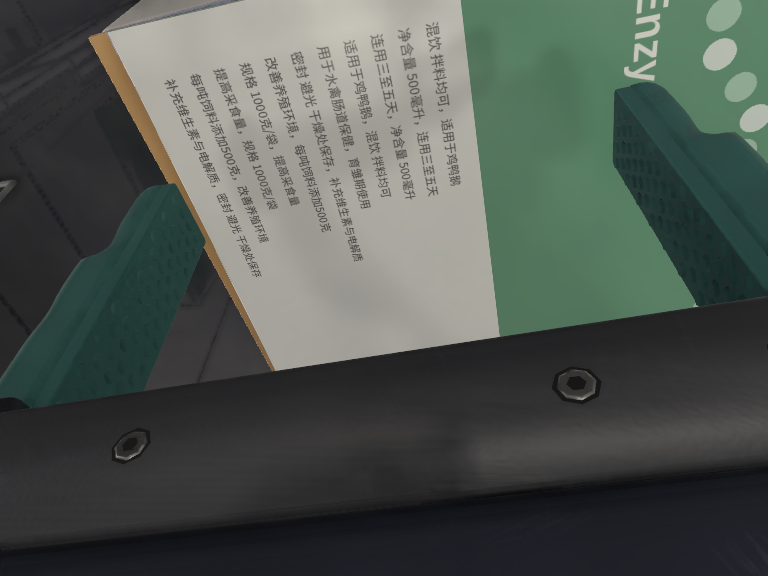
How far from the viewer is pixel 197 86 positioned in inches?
9.02

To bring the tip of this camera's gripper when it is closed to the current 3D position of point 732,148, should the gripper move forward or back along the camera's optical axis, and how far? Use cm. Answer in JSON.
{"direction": "back", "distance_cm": 4.5}

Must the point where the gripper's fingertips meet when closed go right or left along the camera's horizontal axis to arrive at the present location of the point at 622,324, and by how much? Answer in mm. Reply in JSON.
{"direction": "right", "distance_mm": 25}

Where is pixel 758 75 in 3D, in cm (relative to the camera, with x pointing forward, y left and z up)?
(22.3, -14.4, 8.2)

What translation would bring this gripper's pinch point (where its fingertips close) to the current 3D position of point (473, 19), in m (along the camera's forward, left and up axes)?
(0.062, -0.031, 0.068)

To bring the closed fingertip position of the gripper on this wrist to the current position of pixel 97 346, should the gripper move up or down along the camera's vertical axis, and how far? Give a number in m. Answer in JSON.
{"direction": "down", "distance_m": 0.041}

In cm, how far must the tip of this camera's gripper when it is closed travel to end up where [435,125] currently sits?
9.8

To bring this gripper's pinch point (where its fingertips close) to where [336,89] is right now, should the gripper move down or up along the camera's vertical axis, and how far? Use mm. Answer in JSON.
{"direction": "up", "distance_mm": 49}

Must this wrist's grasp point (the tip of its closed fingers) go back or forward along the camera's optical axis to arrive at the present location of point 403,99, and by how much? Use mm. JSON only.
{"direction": "forward", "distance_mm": 82}

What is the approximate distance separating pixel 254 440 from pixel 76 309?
0.232 feet

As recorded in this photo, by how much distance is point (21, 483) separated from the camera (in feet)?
0.219

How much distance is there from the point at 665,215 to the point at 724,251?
0.087ft

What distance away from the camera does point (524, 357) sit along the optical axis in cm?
6.4

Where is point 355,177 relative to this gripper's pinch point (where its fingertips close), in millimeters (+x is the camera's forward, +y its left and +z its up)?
(105, 14, 19)

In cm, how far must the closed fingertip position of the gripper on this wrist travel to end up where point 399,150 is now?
10.0

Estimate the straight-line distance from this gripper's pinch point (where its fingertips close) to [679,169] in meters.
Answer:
0.069

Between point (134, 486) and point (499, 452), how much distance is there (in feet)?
0.128

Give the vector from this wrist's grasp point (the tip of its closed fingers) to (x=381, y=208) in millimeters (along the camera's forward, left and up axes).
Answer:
(115, 3, 6)

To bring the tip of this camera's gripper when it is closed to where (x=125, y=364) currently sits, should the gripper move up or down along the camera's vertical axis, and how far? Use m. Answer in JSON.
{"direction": "down", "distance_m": 0.045}

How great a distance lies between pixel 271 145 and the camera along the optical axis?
24.5 centimetres
